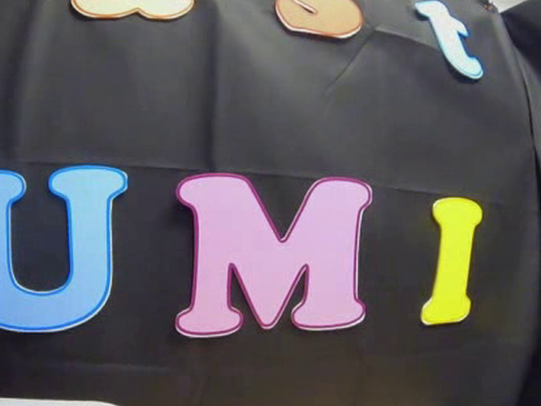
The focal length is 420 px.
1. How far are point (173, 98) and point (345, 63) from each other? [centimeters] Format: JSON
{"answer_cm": 35.9}
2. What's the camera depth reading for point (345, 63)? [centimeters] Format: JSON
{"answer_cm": 80.0}
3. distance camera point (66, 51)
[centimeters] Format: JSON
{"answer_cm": 64.3}
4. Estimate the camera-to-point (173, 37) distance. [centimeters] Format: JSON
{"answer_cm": 69.7}
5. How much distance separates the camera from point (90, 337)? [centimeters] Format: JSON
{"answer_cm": 62.1}
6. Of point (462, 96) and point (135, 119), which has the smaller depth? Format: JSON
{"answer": "point (135, 119)"}
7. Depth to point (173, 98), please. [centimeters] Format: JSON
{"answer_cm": 68.7}
